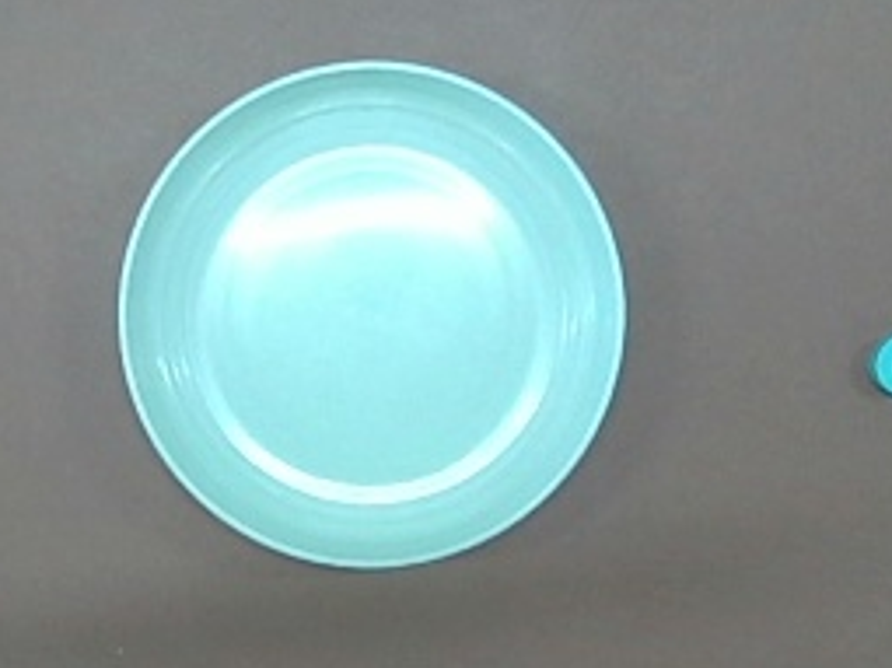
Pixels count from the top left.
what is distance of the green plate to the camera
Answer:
The depth is 551 mm.
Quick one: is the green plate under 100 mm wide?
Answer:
No
